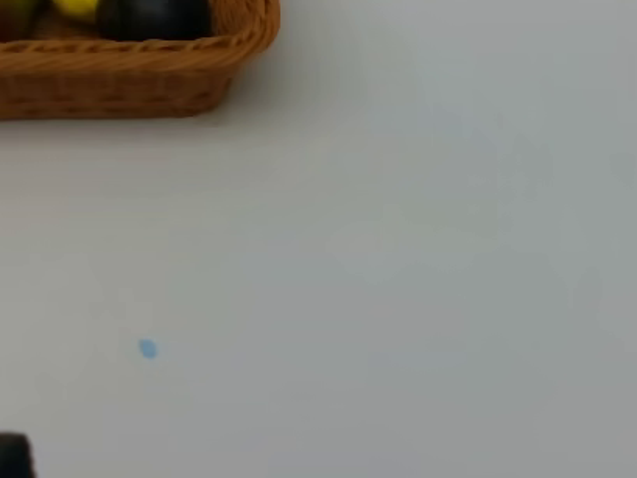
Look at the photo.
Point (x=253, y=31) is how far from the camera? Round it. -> About 51 cm
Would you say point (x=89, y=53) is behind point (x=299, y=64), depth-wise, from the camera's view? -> No
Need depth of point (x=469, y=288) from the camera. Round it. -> About 48 cm
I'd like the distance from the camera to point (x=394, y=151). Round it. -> About 55 cm
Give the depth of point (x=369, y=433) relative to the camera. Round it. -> About 42 cm
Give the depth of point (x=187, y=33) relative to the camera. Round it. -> About 52 cm
